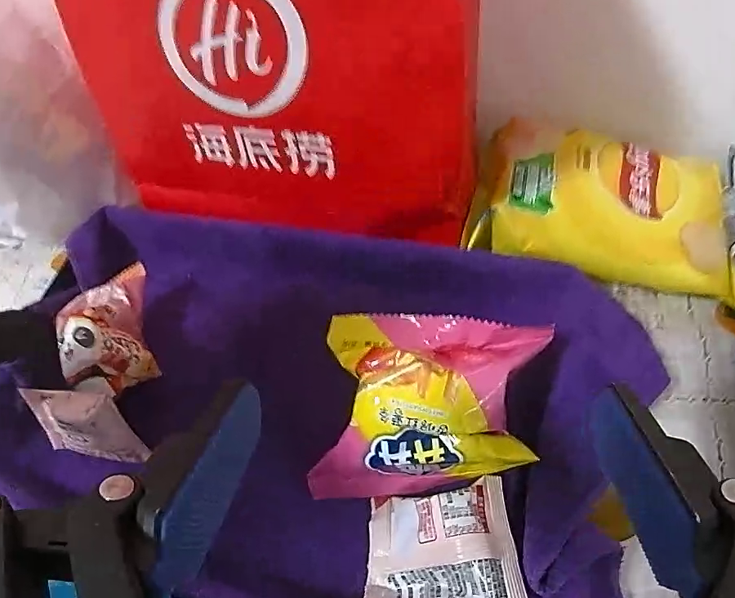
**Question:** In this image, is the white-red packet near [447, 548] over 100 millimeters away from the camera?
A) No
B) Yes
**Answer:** B) Yes

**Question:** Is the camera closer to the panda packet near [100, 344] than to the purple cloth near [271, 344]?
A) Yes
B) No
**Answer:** A) Yes

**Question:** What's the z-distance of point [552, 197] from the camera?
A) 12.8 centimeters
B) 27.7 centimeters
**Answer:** B) 27.7 centimeters

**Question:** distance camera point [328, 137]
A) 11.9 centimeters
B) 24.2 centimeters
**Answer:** B) 24.2 centimeters

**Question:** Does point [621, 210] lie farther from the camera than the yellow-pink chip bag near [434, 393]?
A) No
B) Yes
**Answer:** B) Yes

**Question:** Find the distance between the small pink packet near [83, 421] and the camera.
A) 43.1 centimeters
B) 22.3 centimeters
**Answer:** B) 22.3 centimeters

